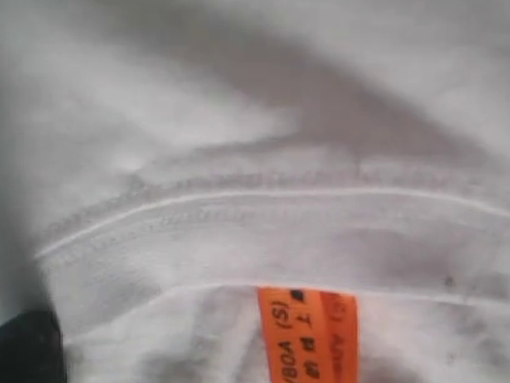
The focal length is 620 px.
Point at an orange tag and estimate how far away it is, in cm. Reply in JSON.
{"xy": [307, 324], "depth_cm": 10.9}
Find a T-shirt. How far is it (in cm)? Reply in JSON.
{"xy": [437, 115], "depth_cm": 9.8}
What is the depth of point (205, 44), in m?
0.10
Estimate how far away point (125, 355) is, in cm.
11.5
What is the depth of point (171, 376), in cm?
11.7
